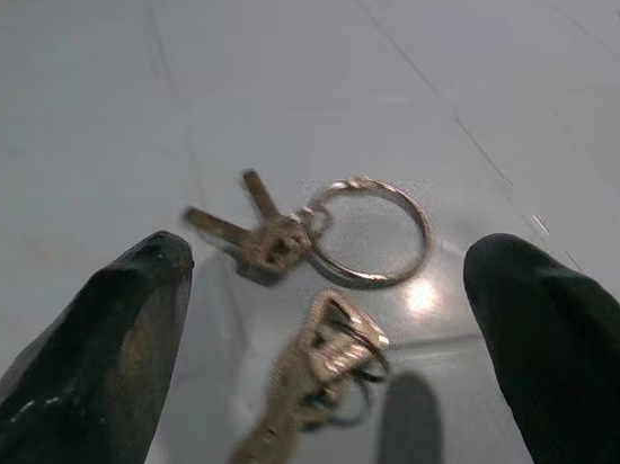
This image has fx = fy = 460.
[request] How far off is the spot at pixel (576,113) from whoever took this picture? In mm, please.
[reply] 202 mm from the camera.
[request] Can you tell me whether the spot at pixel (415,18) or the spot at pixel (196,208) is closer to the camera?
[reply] The spot at pixel (196,208).
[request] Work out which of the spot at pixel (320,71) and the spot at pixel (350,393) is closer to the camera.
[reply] It's the spot at pixel (350,393).
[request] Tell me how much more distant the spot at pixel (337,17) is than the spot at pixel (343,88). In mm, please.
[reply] Around 38 mm, I think.
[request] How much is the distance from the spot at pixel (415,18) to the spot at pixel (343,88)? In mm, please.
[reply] Somewhere around 78 mm.
